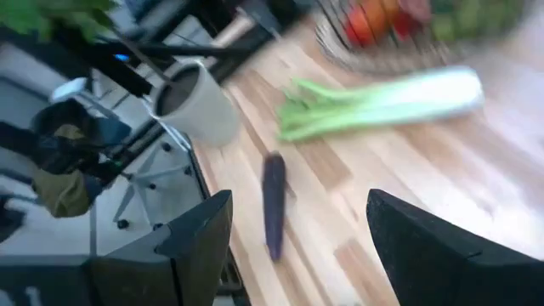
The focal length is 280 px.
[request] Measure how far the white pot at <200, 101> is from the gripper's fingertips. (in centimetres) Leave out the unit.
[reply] 40.6
